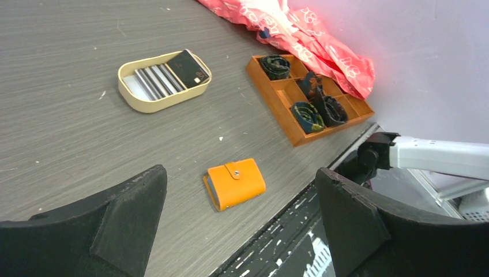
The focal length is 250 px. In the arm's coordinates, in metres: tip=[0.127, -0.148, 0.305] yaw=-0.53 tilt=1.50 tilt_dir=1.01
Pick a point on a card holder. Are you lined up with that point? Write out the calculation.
Card holder: at (233, 180)
Where the gripper would land if it went straight down: (159, 258)
Error right in the picture ~ 0.103 m
Error up in the picture ~ 0.136 m
Picture right, in the arm's axes = (cos(yaw), sin(yaw)) = (cos(-0.53), sin(-0.53)) = (0.863, -0.506)
Picture up, in the arm's axes = (-sin(yaw), cos(yaw)) = (0.506, 0.863)
Move = error right * picture right + error up * picture up = 0.103 * (0.863, -0.506) + 0.136 * (0.506, 0.863) = (0.158, 0.065) m
Target = tip + move = (0.127, -0.148) + (0.158, 0.065) = (0.285, -0.083) m
Distance to move = sqrt(0.158**2 + 0.065**2) = 0.171 m
Lined up (within 0.02 m)? 0.171 >= 0.02, so no
